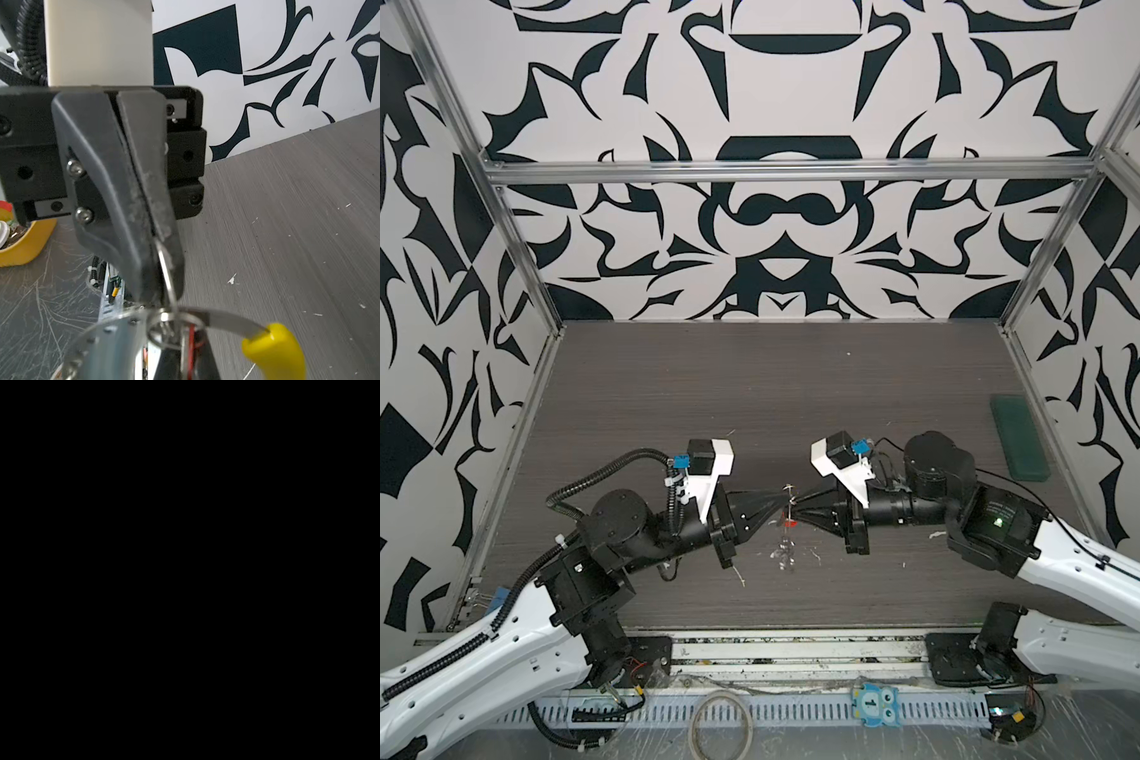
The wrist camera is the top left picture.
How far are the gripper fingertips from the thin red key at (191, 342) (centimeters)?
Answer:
Around 1.2 centimeters to the thin red key at (191, 342).
